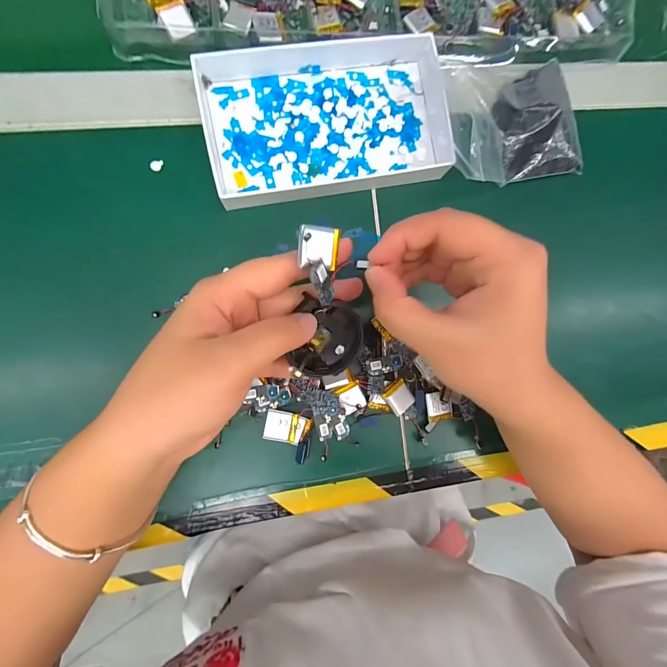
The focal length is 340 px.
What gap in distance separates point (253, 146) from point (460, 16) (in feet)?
0.667

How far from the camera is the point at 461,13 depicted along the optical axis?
0.274 metres

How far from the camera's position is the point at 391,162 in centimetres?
26.8

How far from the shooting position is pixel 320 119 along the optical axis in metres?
0.259

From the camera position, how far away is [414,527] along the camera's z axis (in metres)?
0.347

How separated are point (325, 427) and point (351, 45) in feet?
0.947

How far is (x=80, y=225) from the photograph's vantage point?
2.023ft

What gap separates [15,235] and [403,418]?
66.8 cm

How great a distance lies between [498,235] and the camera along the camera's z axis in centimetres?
14.7

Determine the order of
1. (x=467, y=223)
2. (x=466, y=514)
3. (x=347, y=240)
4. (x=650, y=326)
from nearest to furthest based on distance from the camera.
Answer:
1. (x=467, y=223)
2. (x=347, y=240)
3. (x=650, y=326)
4. (x=466, y=514)

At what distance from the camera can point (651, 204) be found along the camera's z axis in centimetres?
29.7

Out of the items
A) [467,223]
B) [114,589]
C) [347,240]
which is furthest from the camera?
[114,589]

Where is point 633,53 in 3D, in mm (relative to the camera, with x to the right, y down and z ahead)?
(302, -282, 338)

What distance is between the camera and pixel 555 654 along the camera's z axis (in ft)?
0.607

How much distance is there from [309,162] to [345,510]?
32.7 centimetres

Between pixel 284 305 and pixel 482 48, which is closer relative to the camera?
pixel 284 305

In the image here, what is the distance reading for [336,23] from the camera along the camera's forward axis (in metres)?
0.264

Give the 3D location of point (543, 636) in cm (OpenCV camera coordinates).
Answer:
(12.2, 17.6, 19.5)

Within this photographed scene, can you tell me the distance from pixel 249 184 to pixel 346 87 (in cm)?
10.8

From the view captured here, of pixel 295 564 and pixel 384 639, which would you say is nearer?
pixel 384 639

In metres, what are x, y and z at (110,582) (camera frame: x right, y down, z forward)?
(-0.580, 0.650, 0.876)

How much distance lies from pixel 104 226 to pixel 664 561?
860 millimetres

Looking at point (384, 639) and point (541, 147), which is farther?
point (541, 147)
